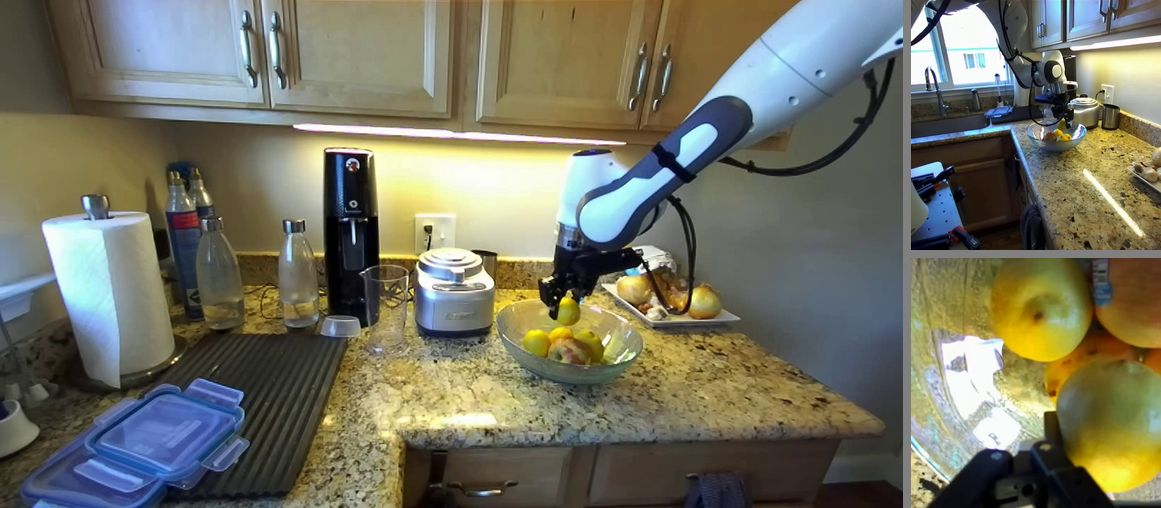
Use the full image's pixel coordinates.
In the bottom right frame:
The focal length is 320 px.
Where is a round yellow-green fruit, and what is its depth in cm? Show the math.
Pixel: (1117, 422)
Edge pixels: (1105, 360), (1135, 488)
Span in pixels = √((1135 − 1105)² + (488 − 360)²) = 131 px
True span ≈ 5.6 cm
Depth = focal length × true span ÷ span in pixels = 320 × 5.6 ÷ 131 = 13.7 cm
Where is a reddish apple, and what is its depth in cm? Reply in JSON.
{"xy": [1160, 300], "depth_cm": 15.2}
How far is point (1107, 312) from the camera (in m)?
0.173
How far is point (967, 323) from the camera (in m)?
0.218
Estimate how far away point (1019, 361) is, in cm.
26.5
